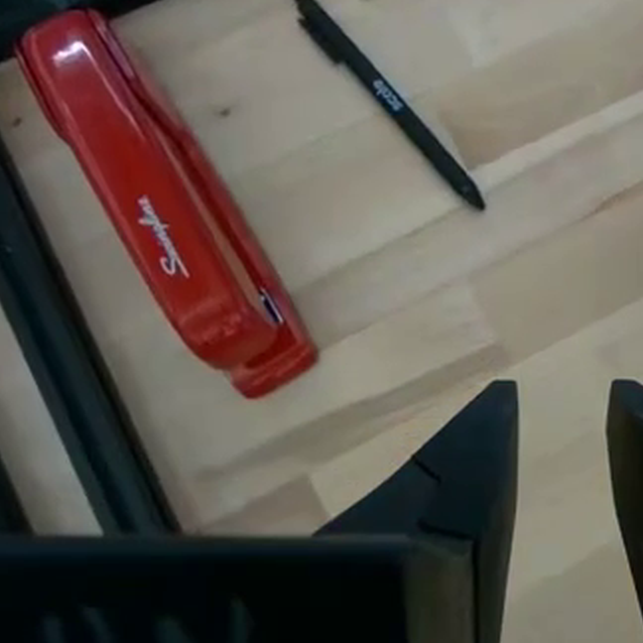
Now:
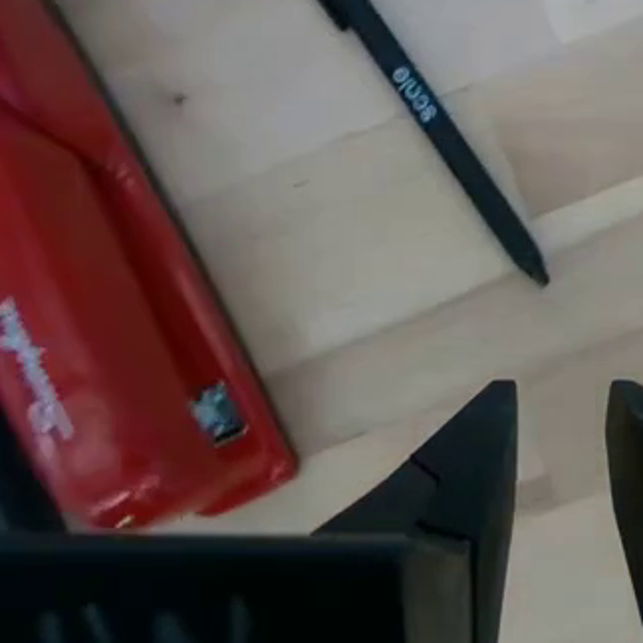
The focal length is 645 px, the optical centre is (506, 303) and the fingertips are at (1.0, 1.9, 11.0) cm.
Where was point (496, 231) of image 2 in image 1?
[448, 179]
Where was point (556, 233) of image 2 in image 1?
[486, 179]
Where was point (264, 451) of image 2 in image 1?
[295, 342]
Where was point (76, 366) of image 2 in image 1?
[190, 236]
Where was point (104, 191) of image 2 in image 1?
[185, 160]
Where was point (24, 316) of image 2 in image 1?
[155, 207]
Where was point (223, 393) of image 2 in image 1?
[265, 295]
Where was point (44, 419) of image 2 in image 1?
[170, 266]
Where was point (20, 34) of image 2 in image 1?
[136, 67]
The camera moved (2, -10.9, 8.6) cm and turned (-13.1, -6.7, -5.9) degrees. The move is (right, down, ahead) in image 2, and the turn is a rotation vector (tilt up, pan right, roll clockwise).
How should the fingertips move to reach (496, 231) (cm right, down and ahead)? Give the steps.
In image 1: (448, 179)
Lens distortion: small
Without the rotation = (448, 179) rotated by (13.1, 6.7, 5.9) degrees = (544, 15)
Disparity in y = 15 - 231 = -216 px
Pixels from centre = 15 - 303 = -288 px
Depth = (focal length × move down - pixels from centre × move ahead) / disparity = (645 × (-10.9) - (-288) × 8.6) / (-216) = (-7030.5 - (-2476.8)) / (-216) = -4553.7 / (-216) = 21.1 cm
Right of the camera = (x - centre x) × depth / focal length = (496 - 506) × 21.1 / 645 = -0.3 cm
Down from the camera = (y - centre y) × depth / focal length = (231 - 303) × 21.1 / 645 = -2.4 cm
From the fingertips = (right, down, depth) - fingertips = (-0.3, -2.4, 21.1) - (1.0, 1.9, 11.0) = (-1.3, -4.3, 10.1) cm
Between the fingers? no
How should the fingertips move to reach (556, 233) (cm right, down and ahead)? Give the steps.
In image 1: (486, 179)
Lens distortion: small
Without the rotation = (486, 179) rotated by (13.1, 6.7, 5.9) degrees = (585, 18)
Disparity in y = 18 - 233 = -215 px
Pixels from centre = 18 - 303 = -285 px
Depth = (focal length × move down - pixels from centre × move ahead) / disparity = (645 × (-10.9) - (-285) × 8.6) / (-215) = (-7030.5 - (-2451)) / (-215) = -4579.5 / (-215) = 21.3 cm
Right of the camera = (x - centre x) × depth / focal length = (556 - 506) × 21.3 / 645 = 1.7 cm
Down from the camera = (y - centre y) × depth / focal length = (233 - 303) × 21.3 / 645 = -2.3 cm
From the fingertips = (right, down, depth) - fingertips = (1.7, -2.3, 21.3) - (1.0, 1.9, 11.0) = (0.7, -4.2, 10.3) cm
Between the fingers? no
